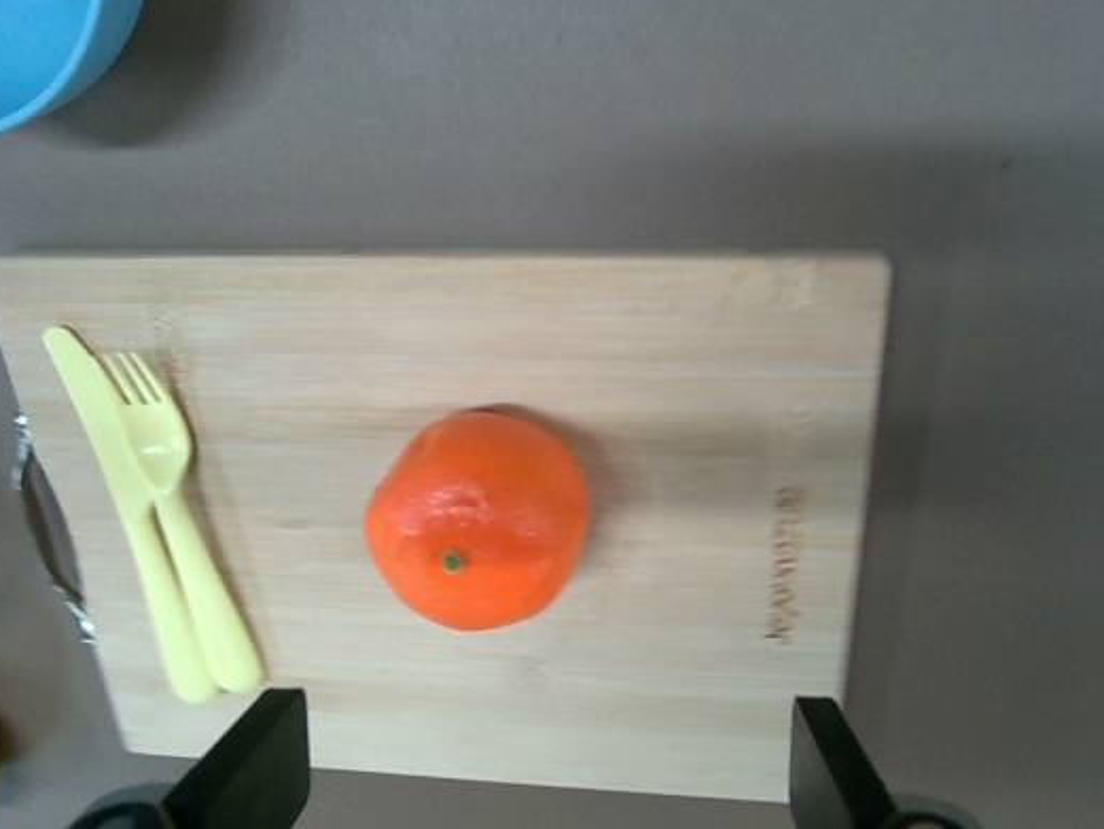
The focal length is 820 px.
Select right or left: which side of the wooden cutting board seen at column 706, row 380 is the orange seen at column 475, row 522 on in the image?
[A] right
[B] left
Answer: B
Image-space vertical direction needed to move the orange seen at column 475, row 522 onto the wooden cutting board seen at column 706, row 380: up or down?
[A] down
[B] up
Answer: B
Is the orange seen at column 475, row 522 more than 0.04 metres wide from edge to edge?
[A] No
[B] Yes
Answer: B
